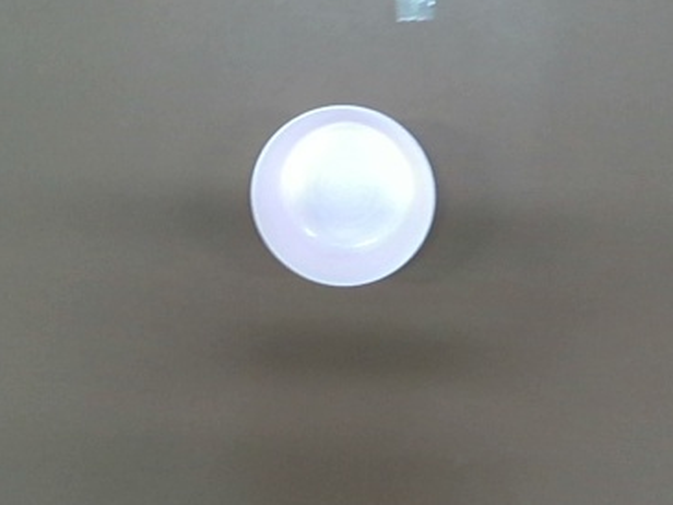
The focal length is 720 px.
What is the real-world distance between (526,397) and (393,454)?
116mm

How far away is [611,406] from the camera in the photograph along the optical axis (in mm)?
542

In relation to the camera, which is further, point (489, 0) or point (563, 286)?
point (563, 286)

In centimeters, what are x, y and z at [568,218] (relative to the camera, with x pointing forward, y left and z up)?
(51.0, -16.9, 2.5)

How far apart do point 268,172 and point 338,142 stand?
0.05m

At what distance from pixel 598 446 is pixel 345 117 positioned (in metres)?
0.33

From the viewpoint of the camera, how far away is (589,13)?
0.47 m

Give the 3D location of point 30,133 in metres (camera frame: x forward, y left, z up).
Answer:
(0.518, 0.213, 0.082)

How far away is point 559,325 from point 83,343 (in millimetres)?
364

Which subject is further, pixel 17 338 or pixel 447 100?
pixel 17 338

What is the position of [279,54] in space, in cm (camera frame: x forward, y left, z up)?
(49.3, 3.8, 13.3)

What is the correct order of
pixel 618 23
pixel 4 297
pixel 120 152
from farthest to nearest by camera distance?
1. pixel 4 297
2. pixel 120 152
3. pixel 618 23

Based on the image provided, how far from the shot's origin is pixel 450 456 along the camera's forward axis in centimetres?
56.2

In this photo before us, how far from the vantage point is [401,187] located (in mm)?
509

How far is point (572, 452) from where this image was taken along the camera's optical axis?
55.4cm

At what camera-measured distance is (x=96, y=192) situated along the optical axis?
52.7cm

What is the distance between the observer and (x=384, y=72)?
1.612 feet

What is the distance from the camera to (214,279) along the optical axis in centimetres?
53.9

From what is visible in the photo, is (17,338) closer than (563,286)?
No

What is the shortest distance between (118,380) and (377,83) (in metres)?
0.30

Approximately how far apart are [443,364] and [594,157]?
7.42 inches

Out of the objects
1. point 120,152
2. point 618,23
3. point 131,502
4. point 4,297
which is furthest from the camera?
point 131,502

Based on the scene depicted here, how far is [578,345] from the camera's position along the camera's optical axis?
20.98 inches
